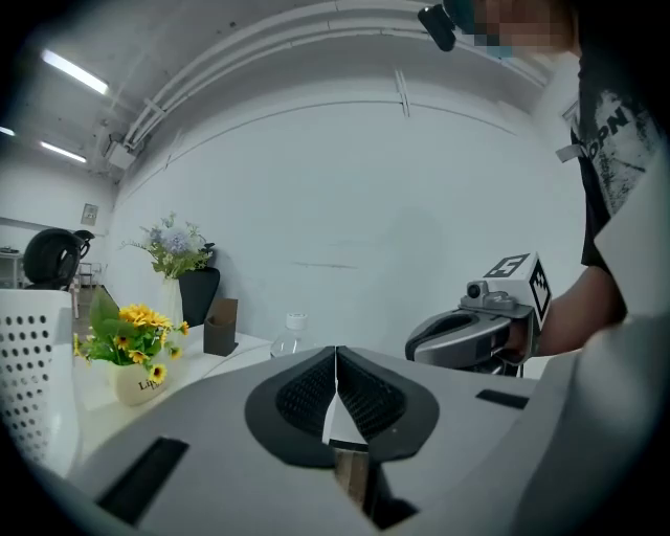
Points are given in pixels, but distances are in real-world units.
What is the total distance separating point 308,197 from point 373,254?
439 mm

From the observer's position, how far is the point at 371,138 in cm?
71.8

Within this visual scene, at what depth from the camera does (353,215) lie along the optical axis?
2.352 feet

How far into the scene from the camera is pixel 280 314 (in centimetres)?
76.0

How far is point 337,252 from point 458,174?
771 millimetres

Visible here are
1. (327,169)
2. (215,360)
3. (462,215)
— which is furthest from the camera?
(327,169)

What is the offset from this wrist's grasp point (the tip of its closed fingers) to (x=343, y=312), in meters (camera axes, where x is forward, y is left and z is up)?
(0.592, -0.034, -0.140)

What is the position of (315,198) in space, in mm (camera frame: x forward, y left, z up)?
(754, 96, 363)

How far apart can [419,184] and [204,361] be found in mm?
1079

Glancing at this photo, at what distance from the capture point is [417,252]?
659 millimetres

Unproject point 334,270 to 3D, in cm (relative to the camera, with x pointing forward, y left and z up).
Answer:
(72.0, 0.1, -0.3)

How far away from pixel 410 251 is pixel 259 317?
0.828 metres

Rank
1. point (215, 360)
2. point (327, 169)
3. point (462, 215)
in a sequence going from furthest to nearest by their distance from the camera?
point (327, 169)
point (462, 215)
point (215, 360)

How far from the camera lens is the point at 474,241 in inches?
24.03

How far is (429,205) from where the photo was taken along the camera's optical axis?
25.83 inches

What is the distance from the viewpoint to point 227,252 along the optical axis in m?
0.843

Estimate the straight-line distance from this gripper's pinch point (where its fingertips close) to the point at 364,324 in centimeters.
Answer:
61.7

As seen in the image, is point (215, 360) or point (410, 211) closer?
point (215, 360)

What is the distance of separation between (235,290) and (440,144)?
1.436m

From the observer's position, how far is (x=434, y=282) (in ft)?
2.093

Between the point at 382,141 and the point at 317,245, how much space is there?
0.680 m

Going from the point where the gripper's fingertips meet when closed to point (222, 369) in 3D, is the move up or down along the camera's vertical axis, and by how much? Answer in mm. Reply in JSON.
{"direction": "down", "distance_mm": 203}

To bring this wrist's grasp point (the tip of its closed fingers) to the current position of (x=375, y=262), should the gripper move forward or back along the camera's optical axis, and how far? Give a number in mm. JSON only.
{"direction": "forward", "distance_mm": 579}

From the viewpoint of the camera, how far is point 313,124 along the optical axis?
30.96 inches

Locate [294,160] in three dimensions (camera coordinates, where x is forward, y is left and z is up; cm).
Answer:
(79.1, 23.0, 63.2)

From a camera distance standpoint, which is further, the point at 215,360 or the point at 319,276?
the point at 319,276
